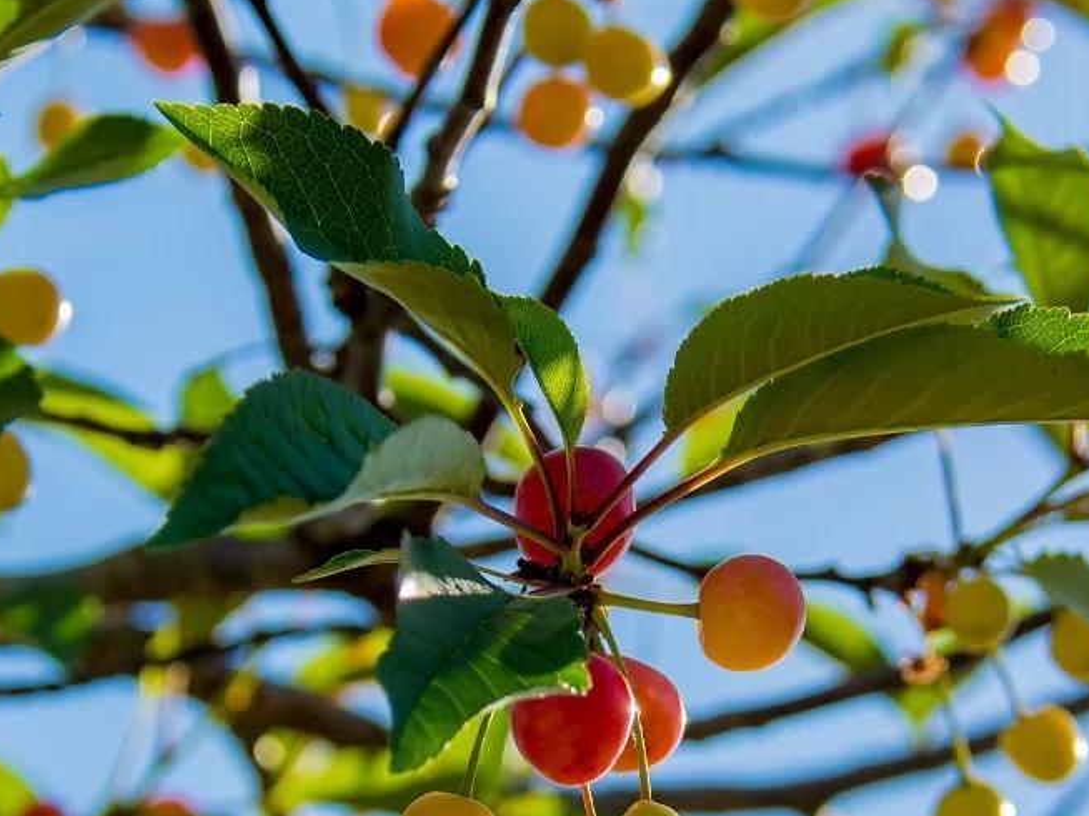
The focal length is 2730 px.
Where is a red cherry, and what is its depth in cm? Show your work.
Location: (586, 500)
Edges: (518, 518), (636, 493)
Apparent size = sqrt((636 - 518)^2 + (518 - 493)^2) = 121 px
Real size: about 1.8 cm
Depth = focal length * real size / apparent size = 2730 * 1.8 / 121 = 40.6 cm
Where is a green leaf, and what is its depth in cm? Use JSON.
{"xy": [976, 383], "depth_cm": 36.1}
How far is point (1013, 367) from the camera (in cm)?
35.5
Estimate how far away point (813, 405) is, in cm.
37.3
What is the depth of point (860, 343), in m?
0.367
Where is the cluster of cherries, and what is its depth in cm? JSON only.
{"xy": [610, 700], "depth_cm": 36.9}
